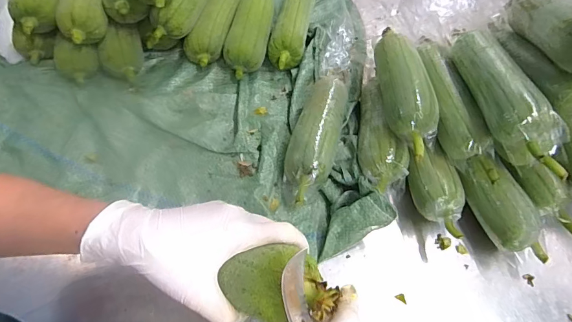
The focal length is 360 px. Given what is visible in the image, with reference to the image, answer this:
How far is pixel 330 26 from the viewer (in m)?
0.66

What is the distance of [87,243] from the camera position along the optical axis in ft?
0.88

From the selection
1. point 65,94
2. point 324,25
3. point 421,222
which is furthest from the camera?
point 324,25

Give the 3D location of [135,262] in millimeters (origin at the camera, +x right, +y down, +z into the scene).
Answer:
(-109, 74, 265)

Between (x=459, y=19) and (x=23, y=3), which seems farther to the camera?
(x=459, y=19)

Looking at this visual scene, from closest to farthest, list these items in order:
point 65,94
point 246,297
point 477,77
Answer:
point 246,297 → point 477,77 → point 65,94

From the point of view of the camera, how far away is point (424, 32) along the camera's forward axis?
23.09 inches

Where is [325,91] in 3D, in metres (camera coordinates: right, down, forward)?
(0.057, -0.102, 0.533)

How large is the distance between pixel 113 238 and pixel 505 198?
0.44 meters

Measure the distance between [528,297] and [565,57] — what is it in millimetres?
294

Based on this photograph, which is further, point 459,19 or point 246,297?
point 459,19

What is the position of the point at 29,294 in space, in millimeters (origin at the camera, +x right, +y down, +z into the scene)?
(-309, 161, 440)

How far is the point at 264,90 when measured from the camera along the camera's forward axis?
1.961ft

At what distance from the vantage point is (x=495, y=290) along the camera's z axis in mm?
468

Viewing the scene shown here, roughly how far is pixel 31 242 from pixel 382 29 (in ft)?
1.71

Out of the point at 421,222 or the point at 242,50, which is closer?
the point at 421,222

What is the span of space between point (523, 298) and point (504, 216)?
0.359ft

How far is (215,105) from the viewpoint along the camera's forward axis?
578mm

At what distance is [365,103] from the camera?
0.55 meters

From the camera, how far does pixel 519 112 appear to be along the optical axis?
0.40m

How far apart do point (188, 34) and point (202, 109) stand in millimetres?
119

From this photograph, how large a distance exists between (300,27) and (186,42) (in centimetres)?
18.8

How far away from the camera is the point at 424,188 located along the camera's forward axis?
18.41 inches
